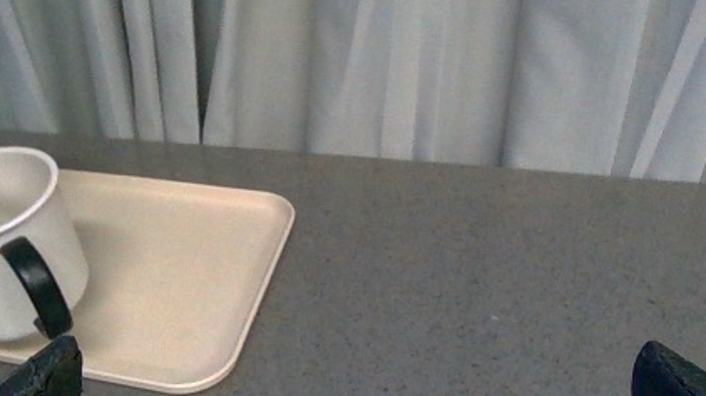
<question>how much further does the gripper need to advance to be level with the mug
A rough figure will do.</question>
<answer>9 inches</answer>
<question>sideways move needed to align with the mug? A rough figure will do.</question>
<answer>left by 7 inches</answer>
